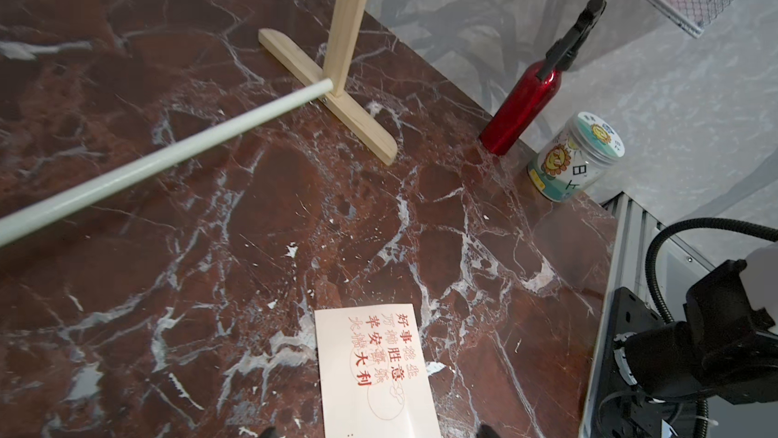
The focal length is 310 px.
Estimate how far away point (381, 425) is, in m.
0.241
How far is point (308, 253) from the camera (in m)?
0.285
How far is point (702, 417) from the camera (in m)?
0.355
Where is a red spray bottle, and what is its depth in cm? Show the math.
Pixel: (538, 84)
Endpoints: (532, 64), (560, 84)
Span in the image = sqrt((560 - 532)^2 + (84 - 64)^2) = 34 px
Real span: about 4.2 cm
Depth = focal length * real span / span in the image = 310 * 4.2 / 34 = 38.3 cm
